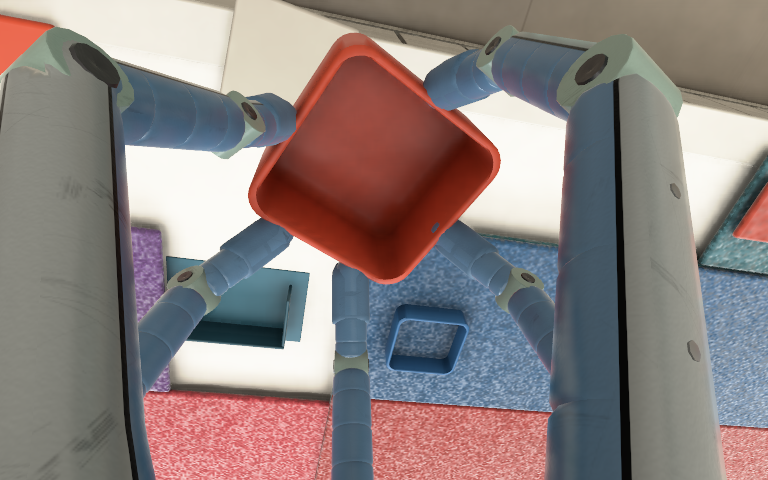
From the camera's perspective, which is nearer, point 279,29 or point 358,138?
point 358,138

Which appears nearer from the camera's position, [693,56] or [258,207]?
[258,207]

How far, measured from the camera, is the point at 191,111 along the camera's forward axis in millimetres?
90

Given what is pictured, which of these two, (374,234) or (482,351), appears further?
(482,351)

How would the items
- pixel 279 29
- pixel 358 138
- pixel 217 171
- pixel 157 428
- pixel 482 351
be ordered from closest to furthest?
pixel 358 138
pixel 279 29
pixel 217 171
pixel 482 351
pixel 157 428

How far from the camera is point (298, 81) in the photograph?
1.096 ft

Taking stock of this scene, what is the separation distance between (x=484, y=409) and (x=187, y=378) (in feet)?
1.096

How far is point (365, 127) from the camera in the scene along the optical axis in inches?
7.47

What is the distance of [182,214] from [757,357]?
24.62 inches

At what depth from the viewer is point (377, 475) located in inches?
22.66

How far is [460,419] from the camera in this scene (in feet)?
1.736

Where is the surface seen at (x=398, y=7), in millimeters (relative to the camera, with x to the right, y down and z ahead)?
(33, -522, 1019)

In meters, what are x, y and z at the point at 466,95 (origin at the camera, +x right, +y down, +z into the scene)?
(0.024, -0.042, 0.132)

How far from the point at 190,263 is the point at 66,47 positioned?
1.241ft

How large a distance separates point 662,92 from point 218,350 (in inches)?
18.89

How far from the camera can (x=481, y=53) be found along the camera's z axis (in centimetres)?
12.0

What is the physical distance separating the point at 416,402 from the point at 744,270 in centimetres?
36.1

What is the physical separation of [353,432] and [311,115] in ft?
0.398

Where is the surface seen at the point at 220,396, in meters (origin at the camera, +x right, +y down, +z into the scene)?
(-0.177, 0.169, 0.491)

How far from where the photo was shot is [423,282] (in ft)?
1.380

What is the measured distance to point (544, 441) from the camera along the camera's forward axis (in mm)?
564

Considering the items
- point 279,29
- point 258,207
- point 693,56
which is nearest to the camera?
point 258,207

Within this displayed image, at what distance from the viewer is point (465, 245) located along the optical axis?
167 mm
